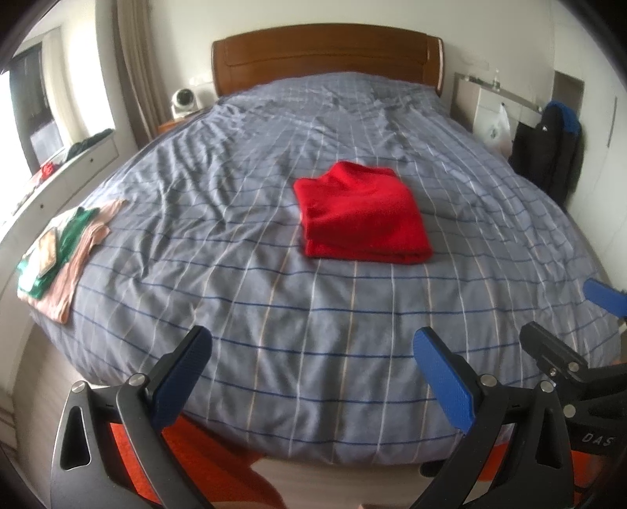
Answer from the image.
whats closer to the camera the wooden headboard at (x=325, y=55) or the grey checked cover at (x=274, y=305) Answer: the grey checked cover
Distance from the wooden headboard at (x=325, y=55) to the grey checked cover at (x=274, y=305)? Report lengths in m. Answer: approximately 1.817 meters
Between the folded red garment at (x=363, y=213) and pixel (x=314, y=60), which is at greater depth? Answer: pixel (x=314, y=60)
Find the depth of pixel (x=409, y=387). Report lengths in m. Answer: approximately 0.216 meters
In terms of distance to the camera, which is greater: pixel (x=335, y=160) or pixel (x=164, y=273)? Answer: pixel (x=335, y=160)
